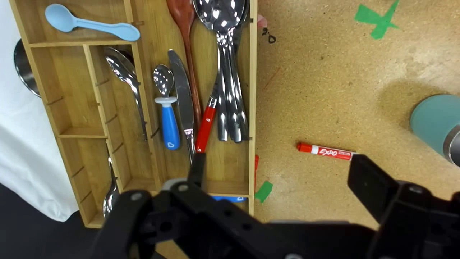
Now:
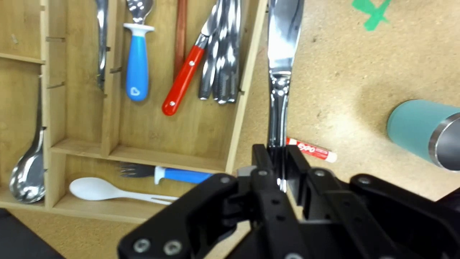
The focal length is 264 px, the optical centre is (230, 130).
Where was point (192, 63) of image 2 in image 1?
[208, 119]
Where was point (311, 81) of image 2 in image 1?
[325, 94]
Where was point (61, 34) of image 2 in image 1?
[114, 113]
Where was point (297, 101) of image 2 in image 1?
[314, 112]
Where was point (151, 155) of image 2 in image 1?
hidden
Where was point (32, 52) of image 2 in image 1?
[98, 125]
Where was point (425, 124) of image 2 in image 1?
[441, 126]
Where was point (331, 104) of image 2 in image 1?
[348, 110]
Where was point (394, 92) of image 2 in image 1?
[414, 91]
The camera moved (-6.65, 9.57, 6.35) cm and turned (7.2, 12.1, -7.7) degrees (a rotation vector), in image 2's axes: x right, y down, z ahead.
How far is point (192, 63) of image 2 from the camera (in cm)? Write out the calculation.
In image 1: (208, 119)
Lens distortion: small
With the camera's turn undone = (208, 119) rotated by (-7.2, -12.1, 7.7) degrees = (149, 146)
Disparity in y = 146 − 63 = 83 px
Pixels from centre = 146 − 130 = 16 px
Depth = (focal length × move down − pixels from centre × move ahead) / disparity = (264 × 9.57 − 16 × 6.35) / 83 = (2526.48 − 101.6) / 83 = 2424.88 / 83 = 29.2 cm
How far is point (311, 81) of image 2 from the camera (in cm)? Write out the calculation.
In image 1: (325, 94)
Lens distortion: small
With the camera's turn undone = (325, 94) rotated by (-7.2, -12.1, 7.7) degrees = (267, 137)
Disparity in y = 137 − 81 = 56 px
Pixels from centre = 137 − 130 = 7 px
Depth = (focal length × move down − pixels from centre × move ahead) / disparity = (264 × 9.57 − 7 × 6.35) / 56 = (2526.48 − 44.45) / 56 = 2482.03 / 56 = 44.3 cm
